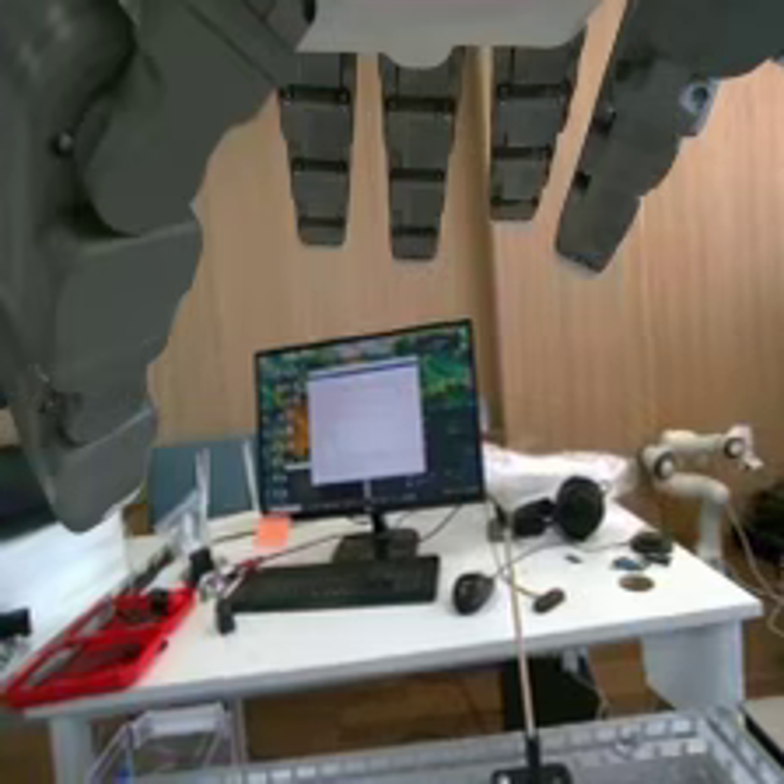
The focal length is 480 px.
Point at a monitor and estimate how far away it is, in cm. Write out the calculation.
Position in the image: (369, 421)
Endpoints: (260, 435), (476, 422)
Size in pixels = √((476 − 260)² + (435 − 422)²) = 216 px
Actual size ≈ 51.7 cm
Distance from the camera = focal length × actual size ÷ size in pixels = 480 × 51.7 ÷ 216 = 114.9 cm
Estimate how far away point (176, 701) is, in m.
0.75
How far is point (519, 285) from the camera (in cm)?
250.1
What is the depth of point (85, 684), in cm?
74.6
